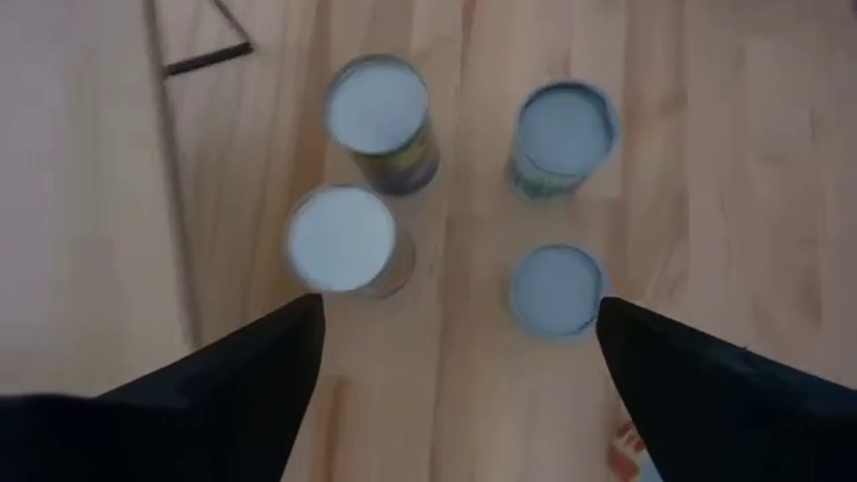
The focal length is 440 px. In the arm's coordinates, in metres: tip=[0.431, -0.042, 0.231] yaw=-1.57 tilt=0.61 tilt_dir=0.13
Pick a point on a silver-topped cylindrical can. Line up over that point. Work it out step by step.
Silver-topped cylindrical can: pixel (376, 114)
Going straight down, the gripper lands at: (474, 346)
Error right in the image: about -0.057 m
Error up in the image: about 0.140 m
Image right, in the arm's axes = (cos(yaw), sin(yaw)) = (cos(-1.57), sin(-1.57)) = (0.001, -1.000)
Image up, in the arm's axes = (-sin(yaw), cos(yaw)) = (1.000, 0.001)
Move = error right * image right + error up * image up = -0.057 * (0.001, -1.000) + 0.140 * (1.000, 0.001) = (0.140, 0.057) m
Target = tip + move = (0.431, -0.042) + (0.140, 0.057) = (0.571, 0.015) m
Distance to move = sqrt(0.140^2 + 0.057^2) = 0.151 m
Lined up already (within 0.02 m)? 0.151 >= 0.02, so no
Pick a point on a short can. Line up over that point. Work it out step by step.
Short can: pixel (350, 249)
Going straight down, the gripper lands at: (474, 346)
Error right in the image: about -0.072 m
Error up in the image: about 0.055 m
Image right, in the arm's axes = (cos(yaw), sin(yaw)) = (cos(-1.57), sin(-1.57)) = (0.001, -1.000)
Image up, in the arm's axes = (-sin(yaw), cos(yaw)) = (1.000, 0.001)
Move = error right * image right + error up * image up = -0.072 * (0.001, -1.000) + 0.055 * (1.000, 0.001) = (0.055, 0.072) m
Target = tip + move = (0.431, -0.042) + (0.055, 0.072) = (0.486, 0.030) m
Distance to move = sqrt(0.055^2 + 0.072^2) = 0.091 m
Lined up already (within 0.02 m)? 0.091 >= 0.02, so no
